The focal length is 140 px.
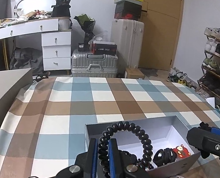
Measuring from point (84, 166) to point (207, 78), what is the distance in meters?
1.879

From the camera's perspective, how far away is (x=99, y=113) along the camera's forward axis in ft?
1.090

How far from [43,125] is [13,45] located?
6.431ft

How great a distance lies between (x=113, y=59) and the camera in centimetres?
136.5

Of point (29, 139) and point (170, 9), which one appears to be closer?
point (29, 139)

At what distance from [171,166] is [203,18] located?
2223 mm

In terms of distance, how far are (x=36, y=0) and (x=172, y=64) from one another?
7.933 feet

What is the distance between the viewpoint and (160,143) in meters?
0.257

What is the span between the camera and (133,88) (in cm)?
49.0

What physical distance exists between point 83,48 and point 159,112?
1209 millimetres

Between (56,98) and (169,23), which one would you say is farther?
(169,23)

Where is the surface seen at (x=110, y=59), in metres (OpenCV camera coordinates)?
(0.002, -0.302, 1.356)

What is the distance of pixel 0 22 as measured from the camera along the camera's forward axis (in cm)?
116.5

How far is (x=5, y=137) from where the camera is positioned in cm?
20.8

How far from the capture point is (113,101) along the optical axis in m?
0.392

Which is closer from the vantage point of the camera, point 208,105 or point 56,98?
point 56,98

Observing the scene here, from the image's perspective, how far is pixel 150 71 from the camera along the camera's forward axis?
2117mm

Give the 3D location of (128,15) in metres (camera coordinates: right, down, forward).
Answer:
(0.228, -0.910, 1.494)

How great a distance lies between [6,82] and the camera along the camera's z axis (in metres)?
0.339

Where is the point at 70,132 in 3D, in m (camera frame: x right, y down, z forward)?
(-0.081, 0.088, 0.262)

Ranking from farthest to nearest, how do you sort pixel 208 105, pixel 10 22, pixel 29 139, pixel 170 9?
pixel 170 9 → pixel 10 22 → pixel 208 105 → pixel 29 139

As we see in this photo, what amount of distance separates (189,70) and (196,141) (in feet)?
7.215

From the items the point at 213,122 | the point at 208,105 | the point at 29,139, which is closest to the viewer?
the point at 29,139
